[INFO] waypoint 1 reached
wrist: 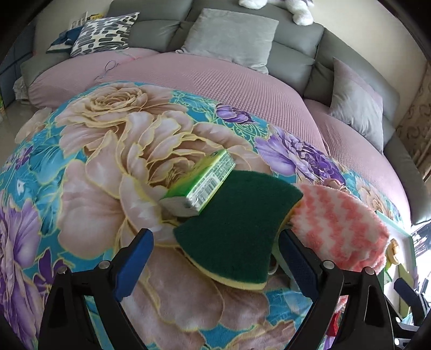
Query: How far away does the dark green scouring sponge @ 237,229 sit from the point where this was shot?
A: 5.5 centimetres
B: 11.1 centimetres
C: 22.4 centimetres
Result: B
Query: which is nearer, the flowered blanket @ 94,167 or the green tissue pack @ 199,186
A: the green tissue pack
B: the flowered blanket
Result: A
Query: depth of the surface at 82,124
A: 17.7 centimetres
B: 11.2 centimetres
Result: A
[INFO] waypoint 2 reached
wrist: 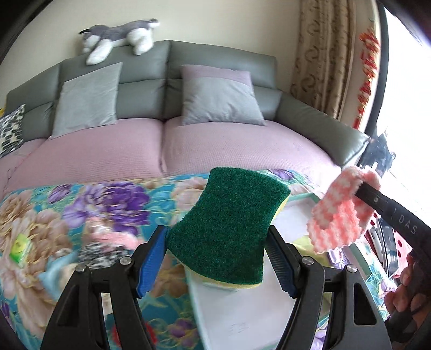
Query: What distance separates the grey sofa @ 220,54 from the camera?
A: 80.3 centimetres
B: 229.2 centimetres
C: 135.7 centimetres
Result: A
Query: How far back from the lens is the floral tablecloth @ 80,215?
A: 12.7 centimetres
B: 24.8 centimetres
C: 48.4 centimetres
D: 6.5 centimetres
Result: B
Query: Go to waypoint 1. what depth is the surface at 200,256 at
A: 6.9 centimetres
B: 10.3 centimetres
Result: B
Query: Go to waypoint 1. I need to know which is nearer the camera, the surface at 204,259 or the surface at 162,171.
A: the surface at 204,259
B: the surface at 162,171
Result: A
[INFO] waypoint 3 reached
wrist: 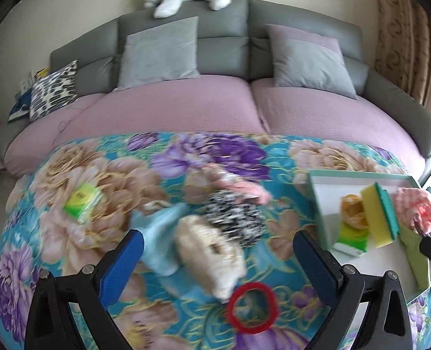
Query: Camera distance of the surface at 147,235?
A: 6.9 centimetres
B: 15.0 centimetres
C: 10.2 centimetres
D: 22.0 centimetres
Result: B
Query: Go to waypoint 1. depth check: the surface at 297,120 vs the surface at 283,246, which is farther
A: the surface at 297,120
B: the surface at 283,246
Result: A
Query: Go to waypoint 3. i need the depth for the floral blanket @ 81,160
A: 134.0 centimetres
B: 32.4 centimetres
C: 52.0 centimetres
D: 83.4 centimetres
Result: B
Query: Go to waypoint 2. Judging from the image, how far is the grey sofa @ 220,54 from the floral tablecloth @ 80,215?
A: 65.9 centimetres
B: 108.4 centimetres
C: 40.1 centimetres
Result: B
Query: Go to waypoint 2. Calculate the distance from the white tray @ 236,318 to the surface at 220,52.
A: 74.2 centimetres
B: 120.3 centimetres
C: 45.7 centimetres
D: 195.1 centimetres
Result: B
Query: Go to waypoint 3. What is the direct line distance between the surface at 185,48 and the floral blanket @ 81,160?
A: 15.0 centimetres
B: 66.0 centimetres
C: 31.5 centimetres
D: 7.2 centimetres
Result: B
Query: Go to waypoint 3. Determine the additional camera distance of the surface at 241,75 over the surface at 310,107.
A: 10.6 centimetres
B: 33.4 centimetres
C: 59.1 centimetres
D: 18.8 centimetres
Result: B
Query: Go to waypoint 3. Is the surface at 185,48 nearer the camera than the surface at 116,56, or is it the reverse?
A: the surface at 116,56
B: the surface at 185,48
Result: B
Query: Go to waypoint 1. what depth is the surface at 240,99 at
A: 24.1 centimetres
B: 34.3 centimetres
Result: B
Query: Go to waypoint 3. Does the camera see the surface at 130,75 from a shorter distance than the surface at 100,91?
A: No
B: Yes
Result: B
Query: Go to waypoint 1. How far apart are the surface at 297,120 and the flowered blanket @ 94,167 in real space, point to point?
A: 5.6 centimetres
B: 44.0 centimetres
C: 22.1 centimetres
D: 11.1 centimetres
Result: B
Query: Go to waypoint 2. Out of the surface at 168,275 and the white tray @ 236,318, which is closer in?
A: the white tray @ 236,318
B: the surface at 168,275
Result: A
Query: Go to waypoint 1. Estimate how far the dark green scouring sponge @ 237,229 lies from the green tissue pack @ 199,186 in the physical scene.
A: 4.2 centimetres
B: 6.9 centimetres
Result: A
